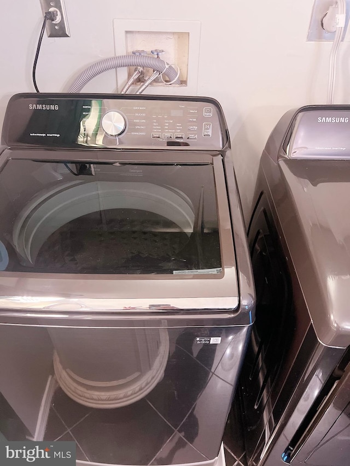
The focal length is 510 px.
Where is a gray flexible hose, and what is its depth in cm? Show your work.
Pixel: (122, 64)
Edges: (74, 79), (171, 66)
Size in the image = sqrt((171 - 74)**2 + (79 - 66)**2) = 98 px
Real size ~ 27.1 cm
Depth = focal length * real size / size in the image = 510 * 27.1 / 98 = 141.0 cm
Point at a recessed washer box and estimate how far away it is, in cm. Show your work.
Pixel: (167, 41)
Edges: (113, 27), (197, 66)
Size in the image = sqrt((197 - 113)**2 + (66 - 27)**2) = 93 px
Real size ~ 26.1 cm
Depth = focal length * real size / size in the image = 510 * 26.1 / 93 = 143.1 cm
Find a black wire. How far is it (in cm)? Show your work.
Pixel: (38, 51)
Edges: (36, 92), (45, 13)
Size in the image = sqrt((45 - 36)**2 + (92 - 13)**2) = 80 px
Real size ~ 21.7 cm
Depth = focal length * real size / size in the image = 510 * 21.7 / 80 = 138.3 cm
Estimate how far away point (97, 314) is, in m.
1.036
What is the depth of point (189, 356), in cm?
111.5
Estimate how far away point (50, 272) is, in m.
1.055
